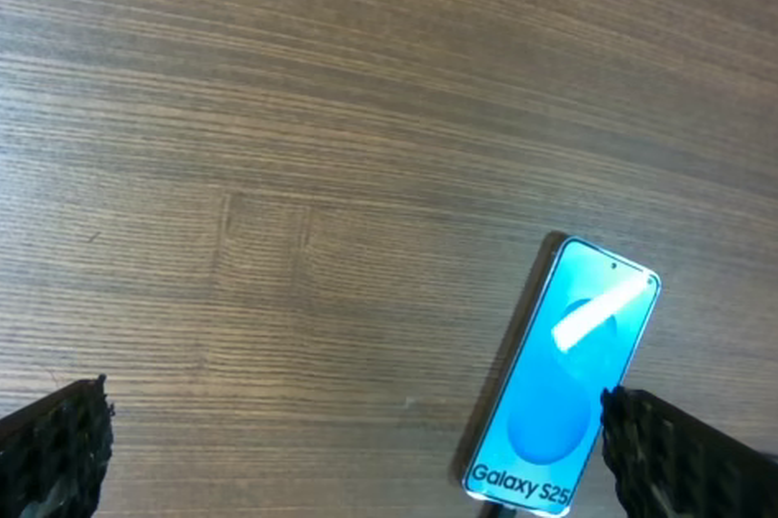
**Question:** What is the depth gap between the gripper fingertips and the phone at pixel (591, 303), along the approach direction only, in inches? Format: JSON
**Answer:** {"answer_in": 6.6}

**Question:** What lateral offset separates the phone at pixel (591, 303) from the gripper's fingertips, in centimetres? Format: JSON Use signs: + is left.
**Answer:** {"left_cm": -12.1}

